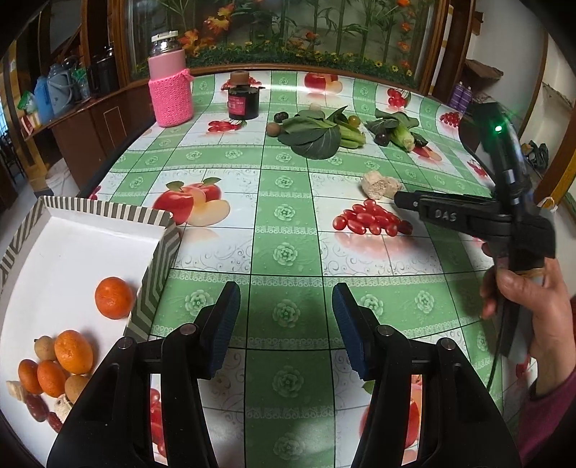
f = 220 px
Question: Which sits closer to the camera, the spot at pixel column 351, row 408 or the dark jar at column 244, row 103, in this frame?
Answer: the spot at pixel column 351, row 408

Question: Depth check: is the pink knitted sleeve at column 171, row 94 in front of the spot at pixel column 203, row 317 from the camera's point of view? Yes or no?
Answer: no

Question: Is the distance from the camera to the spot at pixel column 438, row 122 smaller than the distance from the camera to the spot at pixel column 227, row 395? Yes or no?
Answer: no

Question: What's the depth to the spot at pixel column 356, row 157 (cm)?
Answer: 30.0 cm

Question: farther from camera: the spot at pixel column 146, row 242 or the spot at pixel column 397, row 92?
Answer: the spot at pixel column 397, row 92

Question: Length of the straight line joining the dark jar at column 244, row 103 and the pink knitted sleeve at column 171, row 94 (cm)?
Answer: 13.3 cm

